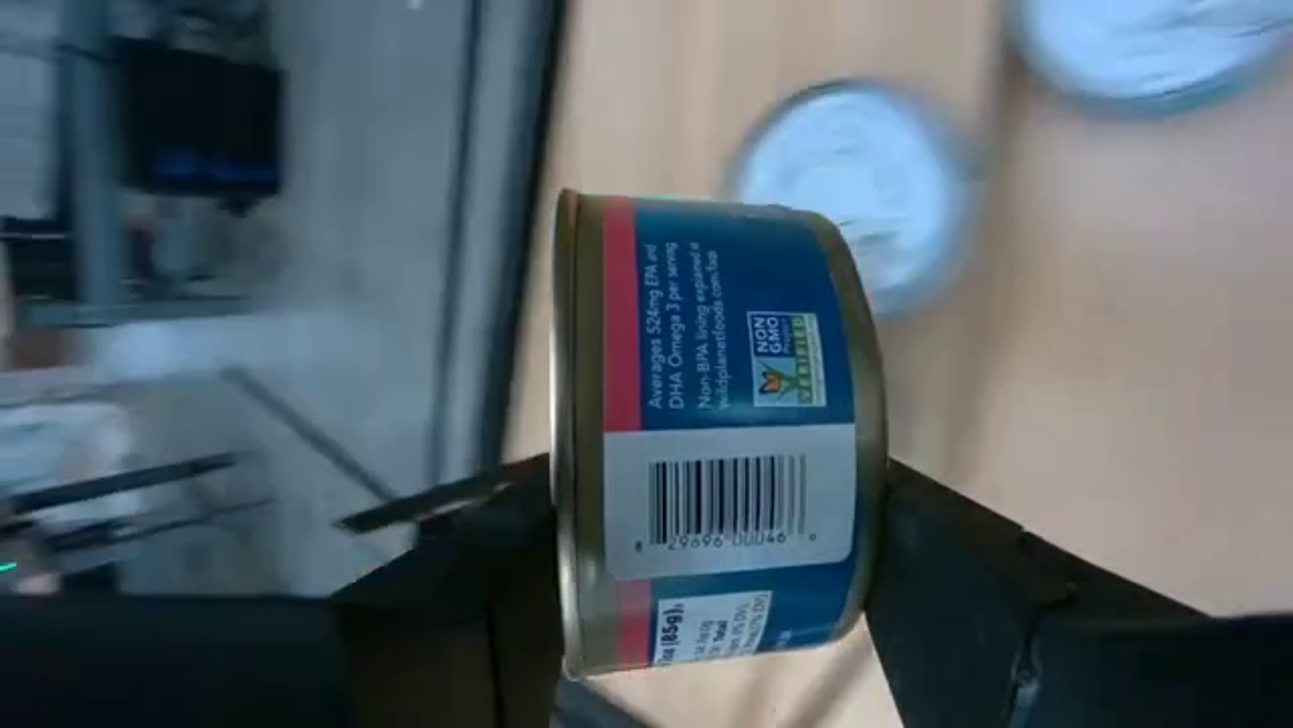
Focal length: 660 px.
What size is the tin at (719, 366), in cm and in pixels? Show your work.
Physical span: about 6.6 cm
Edges: (719, 205), (719, 658)
Apparent span = 658 - 205 = 453 px
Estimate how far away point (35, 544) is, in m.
2.40
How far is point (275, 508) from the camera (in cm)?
284.7
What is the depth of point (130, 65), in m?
1.98
